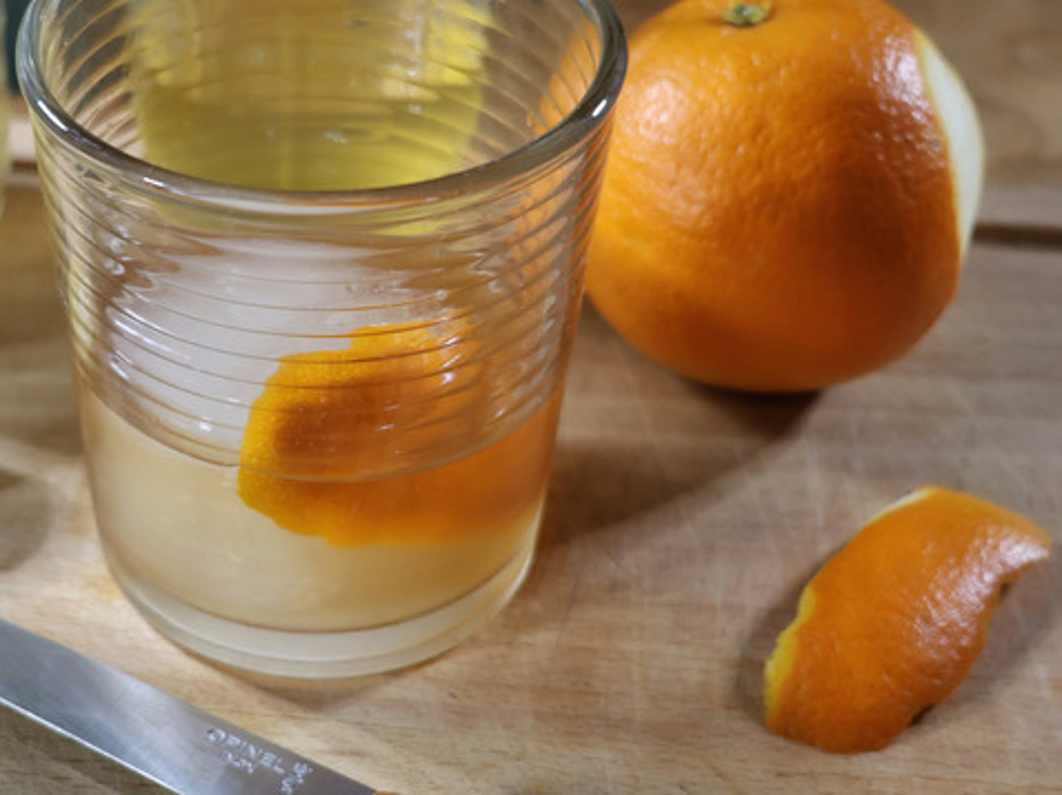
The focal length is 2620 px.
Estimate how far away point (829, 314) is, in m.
0.416
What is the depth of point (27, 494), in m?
0.432
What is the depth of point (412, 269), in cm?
35.5
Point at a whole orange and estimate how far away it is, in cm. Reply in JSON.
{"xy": [783, 187], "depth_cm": 40.8}
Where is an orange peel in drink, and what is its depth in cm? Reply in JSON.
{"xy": [389, 443], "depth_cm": 36.6}
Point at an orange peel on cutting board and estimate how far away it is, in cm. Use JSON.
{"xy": [896, 618], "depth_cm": 38.6}
